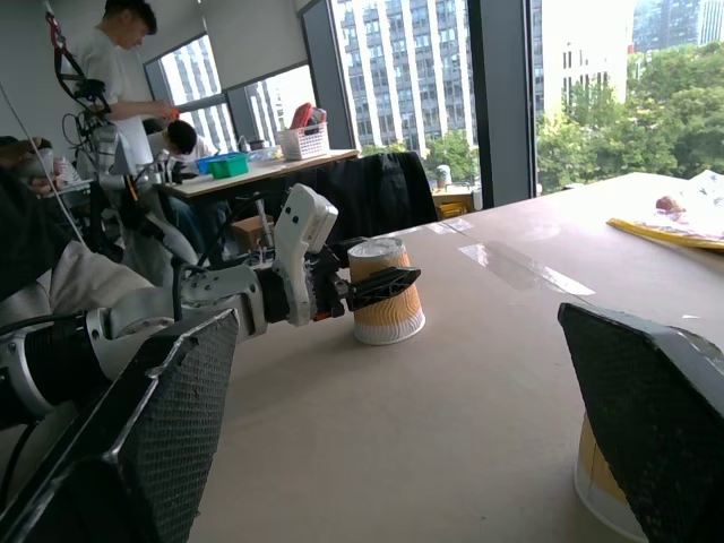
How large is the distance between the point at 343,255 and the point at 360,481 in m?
0.221

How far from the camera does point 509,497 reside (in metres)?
0.248

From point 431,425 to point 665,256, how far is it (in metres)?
0.353

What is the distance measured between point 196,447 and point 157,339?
0.77 inches

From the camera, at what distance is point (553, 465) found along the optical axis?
0.859 ft

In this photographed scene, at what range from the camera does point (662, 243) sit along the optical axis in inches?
20.13

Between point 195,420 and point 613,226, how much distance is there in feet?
2.082

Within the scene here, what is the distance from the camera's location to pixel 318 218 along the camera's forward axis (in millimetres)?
353

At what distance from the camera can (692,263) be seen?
1.502 feet

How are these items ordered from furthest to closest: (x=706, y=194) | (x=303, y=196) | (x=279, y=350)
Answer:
(x=706, y=194)
(x=279, y=350)
(x=303, y=196)

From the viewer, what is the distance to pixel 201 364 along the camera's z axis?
0.081m

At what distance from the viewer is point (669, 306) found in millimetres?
391

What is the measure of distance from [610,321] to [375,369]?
1.030 feet

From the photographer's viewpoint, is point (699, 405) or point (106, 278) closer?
point (699, 405)

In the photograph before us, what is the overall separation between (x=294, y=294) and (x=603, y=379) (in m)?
0.292

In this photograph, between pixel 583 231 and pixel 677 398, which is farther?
pixel 583 231

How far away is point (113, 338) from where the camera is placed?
33.4 cm

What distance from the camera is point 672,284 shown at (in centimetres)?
42.7

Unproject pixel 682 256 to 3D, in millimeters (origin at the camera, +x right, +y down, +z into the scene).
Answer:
(351, -16, 476)

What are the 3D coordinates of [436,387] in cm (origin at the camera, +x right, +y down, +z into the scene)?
(6.4, 9.0, 34.9)

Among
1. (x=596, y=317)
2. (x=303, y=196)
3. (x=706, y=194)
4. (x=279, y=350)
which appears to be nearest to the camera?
(x=596, y=317)

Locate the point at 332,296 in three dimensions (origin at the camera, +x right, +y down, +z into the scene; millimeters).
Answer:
(-18, 22, 390)

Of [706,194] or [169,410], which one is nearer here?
[169,410]
